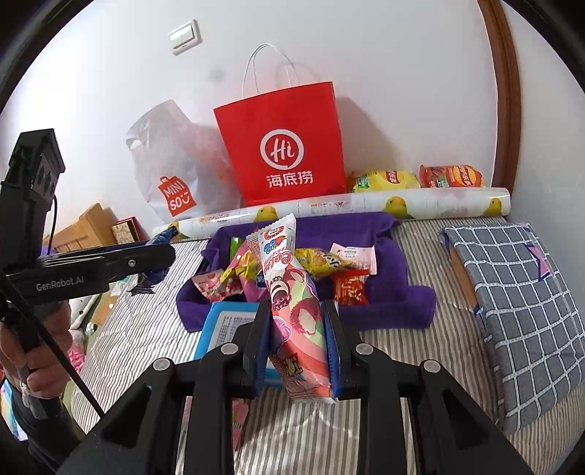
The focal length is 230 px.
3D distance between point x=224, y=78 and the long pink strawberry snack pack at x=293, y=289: 551 millimetres
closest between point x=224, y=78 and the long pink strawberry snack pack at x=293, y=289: The long pink strawberry snack pack at x=293, y=289
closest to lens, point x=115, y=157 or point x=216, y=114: Point x=216, y=114
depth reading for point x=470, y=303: 242 millimetres
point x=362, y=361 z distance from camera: 71 millimetres
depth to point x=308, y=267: 298 millimetres
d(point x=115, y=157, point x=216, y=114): 536 millimetres
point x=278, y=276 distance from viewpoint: 119 millimetres
